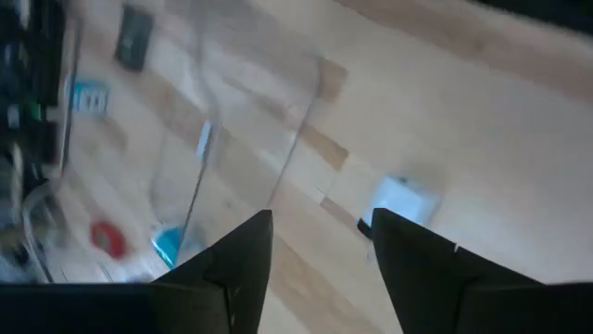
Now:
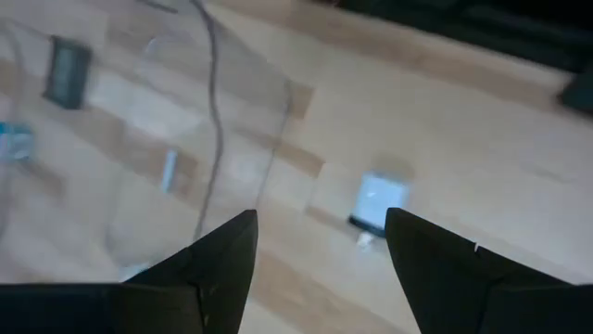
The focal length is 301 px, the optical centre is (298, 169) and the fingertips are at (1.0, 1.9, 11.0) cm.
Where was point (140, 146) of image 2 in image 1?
[184, 113]
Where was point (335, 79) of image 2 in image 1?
[373, 60]
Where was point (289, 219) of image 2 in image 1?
[305, 207]
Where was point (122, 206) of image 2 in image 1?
[166, 167]
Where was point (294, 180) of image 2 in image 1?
[315, 168]
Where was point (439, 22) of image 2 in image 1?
out of view
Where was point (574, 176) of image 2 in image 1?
out of view
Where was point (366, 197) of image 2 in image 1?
[382, 202]
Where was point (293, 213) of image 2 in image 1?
[309, 203]
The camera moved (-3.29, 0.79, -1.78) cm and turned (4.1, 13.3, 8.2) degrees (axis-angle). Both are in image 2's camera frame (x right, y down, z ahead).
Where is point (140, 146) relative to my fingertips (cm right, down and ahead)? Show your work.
Same point in image 1: (184, 113)
Lens distortion: small
Corrected for the turn = (184, 113) rotated by (-4.1, -13.3, -8.2) degrees = (90, 153)
Parallax in x = 90 − 140 = -50 px
Pixels from centre = 90 − 298 = -208 px
Depth = (focal length × move right − pixels from centre × move ahead) / parallax = (301 × (-3.29) − (-208) × (-1.78)) / (-50) = (-990.29 − 370.24) / (-50) = -1360.53 / (-50) = 27.2 cm
Right of the camera = (x − centre x) × depth / focal length = (140 − 298) × 27.2 / 301 = -14.3 cm
Down from the camera = (y − centre y) × depth / focal length = (146 − 169) × 27.2 / 301 = -2.1 cm
Offset = (right, down, depth) − fingertips = (-14.3, -2.1, 27.2) − (1.0, 1.9, 11.0) = (-15.3, -4.0, 16.2) cm
Would the fingertips close on that exact spot? no
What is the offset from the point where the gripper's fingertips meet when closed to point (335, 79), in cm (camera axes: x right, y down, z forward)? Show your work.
Same point in image 1: (373, 60)
Lens distortion: small
Corrected for the turn = (373, 60) rotated by (-4.1, -13.3, -8.2) degrees = (287, 82)
Parallax in x = 287 − 335 = -48 px
Pixels from centre = 287 − 298 = -11 px
Depth = (focal length × move right − pixels from centre × move ahead) / parallax = (301 × (-3.29) − (-11) × (-1.78)) / (-48) = (-990.29 − 19.58) / (-48) = -1009.87 / (-48) = 21.0 cm
Right of the camera = (x − centre x) × depth / focal length = (335 − 298) × 21.0 / 301 = 2.6 cm
Down from the camera = (y − centre y) × depth / focal length = (79 − 169) × 21.0 / 301 = -6.3 cm
Offset = (right, down, depth) − fingertips = (2.6, -6.3, 21.0) − (1.0, 1.9, 11.0) = (1.6, -8.2, 10.0) cm
Would the fingertips close on that exact spot? no
